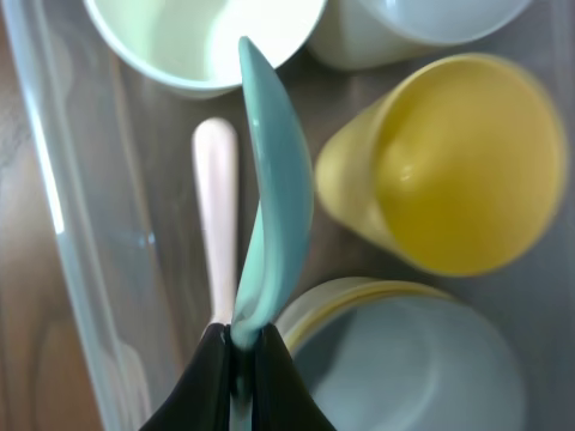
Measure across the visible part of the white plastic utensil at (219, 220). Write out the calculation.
Actual size ≈ 1.9 cm
Edges: (201, 220), (236, 220)
Size in the image = 236 - 201 = 35 px
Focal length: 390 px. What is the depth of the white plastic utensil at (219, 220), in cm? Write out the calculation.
Distance = focal length · actual size / size in the image = 390 · 1.9 / 35 = 21.2 cm
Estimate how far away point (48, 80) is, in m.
0.200
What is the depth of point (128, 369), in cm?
22.2
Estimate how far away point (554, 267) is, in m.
0.250
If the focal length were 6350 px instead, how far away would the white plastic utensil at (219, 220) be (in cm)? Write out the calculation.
Distance = focal length · actual size / size in the image = 6350 · 1.9 / 35 = 344.7 cm
